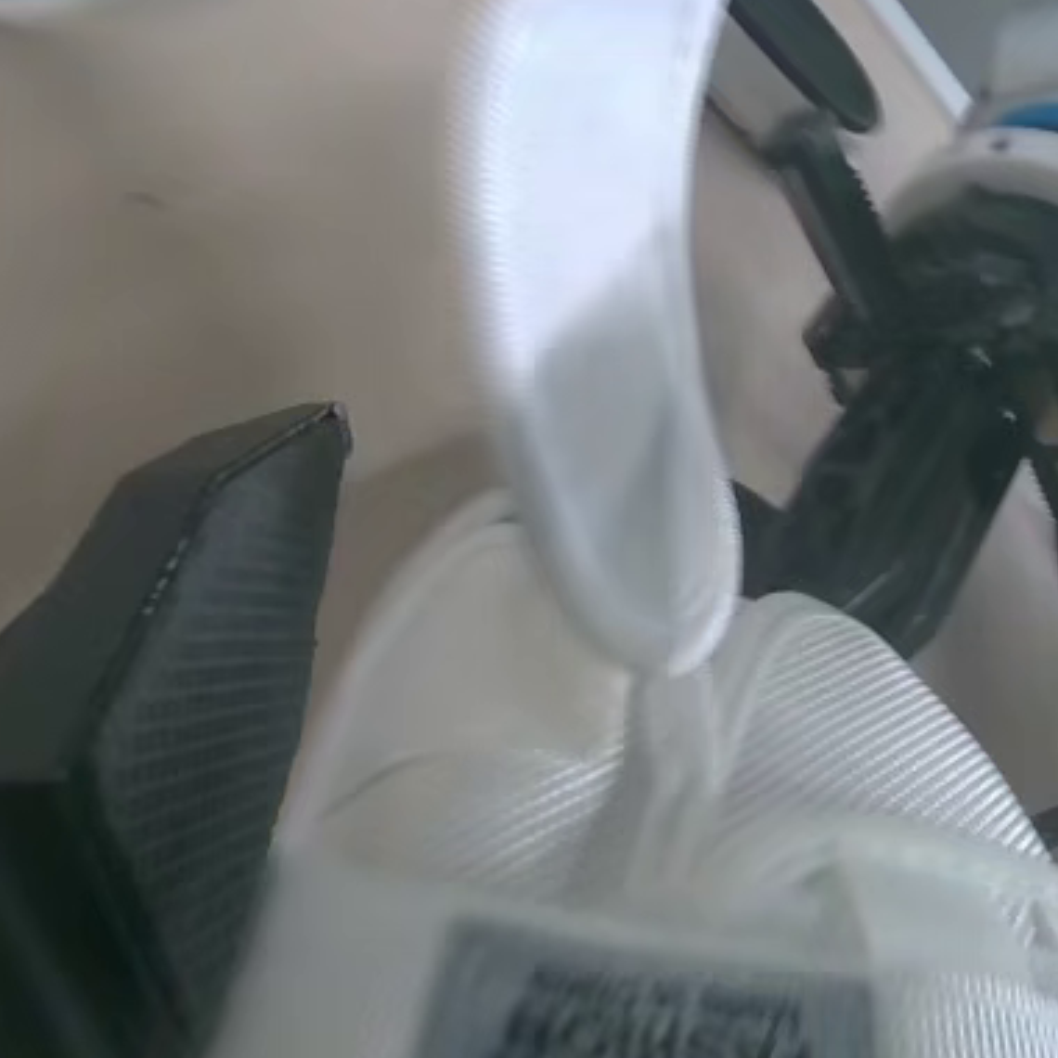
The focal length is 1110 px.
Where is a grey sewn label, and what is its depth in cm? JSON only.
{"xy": [522, 992], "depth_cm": 6.4}
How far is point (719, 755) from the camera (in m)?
0.107
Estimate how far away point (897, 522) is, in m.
0.187
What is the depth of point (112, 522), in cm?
7.2
